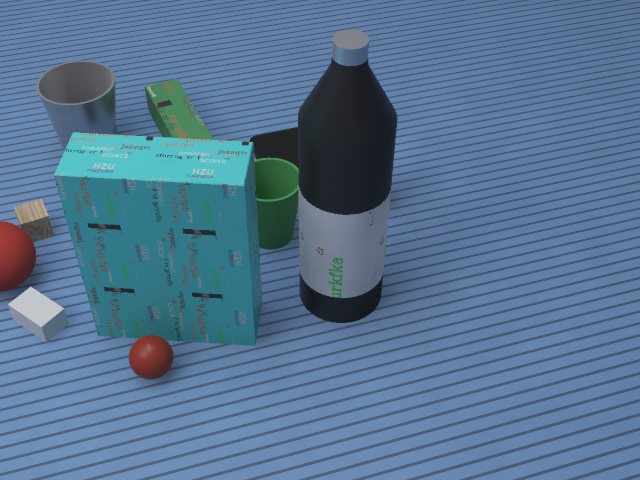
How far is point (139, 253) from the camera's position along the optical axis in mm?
782

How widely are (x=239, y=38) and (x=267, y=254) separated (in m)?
0.447

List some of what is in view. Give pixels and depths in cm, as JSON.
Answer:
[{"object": "bottle", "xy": [344, 185], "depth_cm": 75.5}, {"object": "cup", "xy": [79, 89], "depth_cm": 106.9}]

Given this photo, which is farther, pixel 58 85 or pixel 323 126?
pixel 58 85

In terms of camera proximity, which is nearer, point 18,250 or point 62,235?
point 18,250

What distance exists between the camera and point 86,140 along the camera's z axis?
753 mm

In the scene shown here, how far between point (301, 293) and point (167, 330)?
0.473ft

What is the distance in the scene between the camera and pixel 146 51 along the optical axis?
1243 millimetres

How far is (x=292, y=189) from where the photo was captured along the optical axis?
95.4cm

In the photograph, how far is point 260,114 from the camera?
1140 mm

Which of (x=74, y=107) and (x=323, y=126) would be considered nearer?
(x=323, y=126)

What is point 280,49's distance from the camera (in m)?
1.251

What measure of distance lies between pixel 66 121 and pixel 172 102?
5.59 inches

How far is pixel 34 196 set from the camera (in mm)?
1022

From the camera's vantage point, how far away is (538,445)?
0.790m

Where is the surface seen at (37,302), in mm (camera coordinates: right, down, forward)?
(-288, 64, 873)

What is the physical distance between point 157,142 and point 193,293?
152 millimetres

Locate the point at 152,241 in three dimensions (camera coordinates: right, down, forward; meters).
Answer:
(-0.150, 0.001, 0.769)
